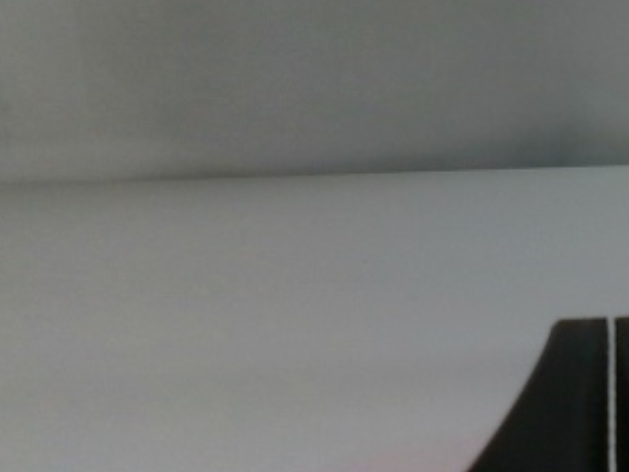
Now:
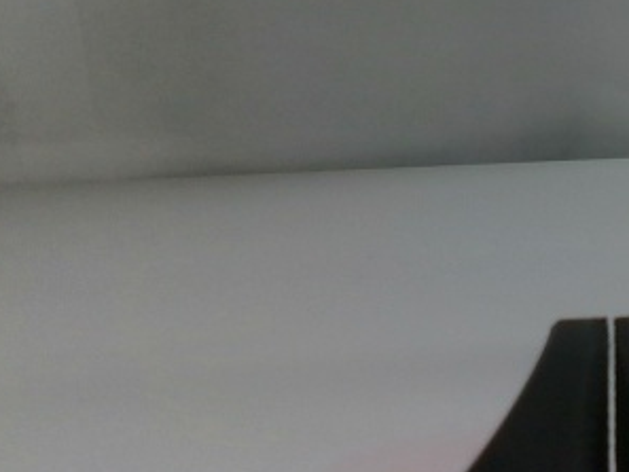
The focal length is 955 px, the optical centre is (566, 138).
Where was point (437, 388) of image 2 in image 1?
[430, 394]
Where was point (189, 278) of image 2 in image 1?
[182, 281]
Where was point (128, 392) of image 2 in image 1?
[120, 395]
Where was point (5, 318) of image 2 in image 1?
out of view
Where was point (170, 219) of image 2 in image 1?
[164, 221]
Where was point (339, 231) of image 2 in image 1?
[334, 236]
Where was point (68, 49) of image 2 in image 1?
[64, 51]
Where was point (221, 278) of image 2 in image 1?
[214, 281]
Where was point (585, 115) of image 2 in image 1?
[581, 122]
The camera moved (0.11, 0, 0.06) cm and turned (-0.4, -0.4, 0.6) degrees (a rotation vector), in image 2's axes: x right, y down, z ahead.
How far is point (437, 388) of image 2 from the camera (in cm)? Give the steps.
In image 1: (430, 394)
Lens distortion: small
Without the rotation = (430, 394) rotated by (0.4, 0.4, -0.6) degrees = (440, 388)
Disparity in x = 440 - 437 = 3 px, too small to triangulate
Depth by eye ≈ 40.6 cm
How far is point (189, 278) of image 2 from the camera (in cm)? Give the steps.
In image 1: (182, 281)
Lens distortion: small
Without the rotation = (182, 281) rotated by (0.4, 0.4, -0.6) degrees = (192, 278)
Disparity in x = 192 - 189 = 3 px, too small to triangulate
Depth by eye ≈ 49.4 cm
